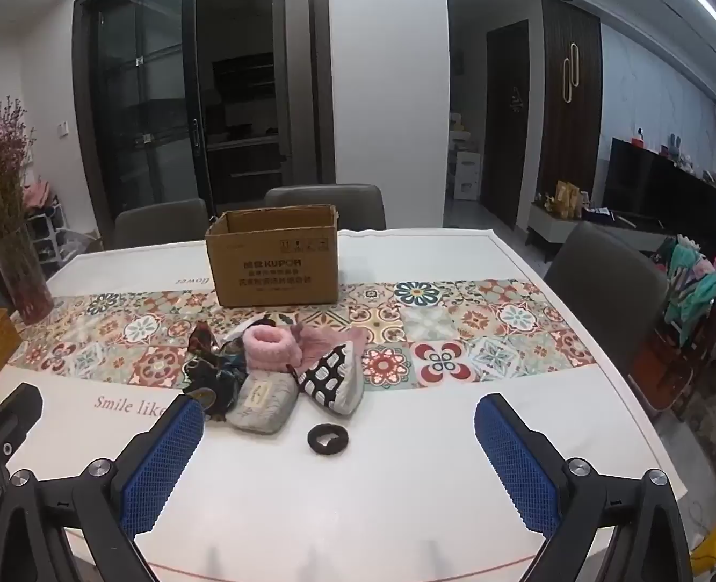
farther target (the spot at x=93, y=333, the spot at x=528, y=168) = spot at x=528, y=168
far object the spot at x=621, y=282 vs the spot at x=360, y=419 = spot at x=621, y=282
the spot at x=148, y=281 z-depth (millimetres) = 712
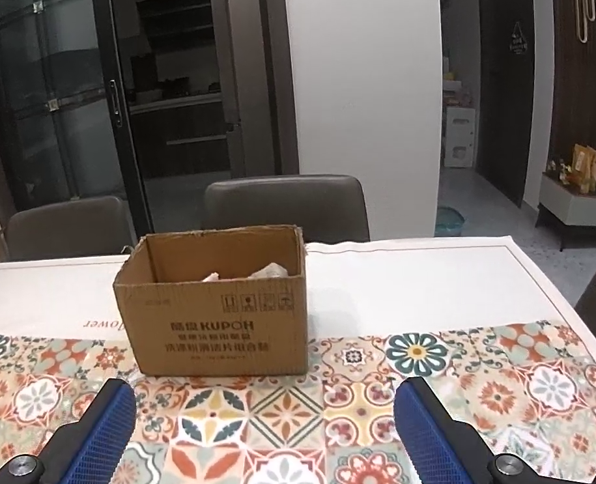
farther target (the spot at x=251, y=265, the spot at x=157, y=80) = spot at x=157, y=80
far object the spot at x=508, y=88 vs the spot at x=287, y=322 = spot at x=508, y=88
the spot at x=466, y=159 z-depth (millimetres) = 3588
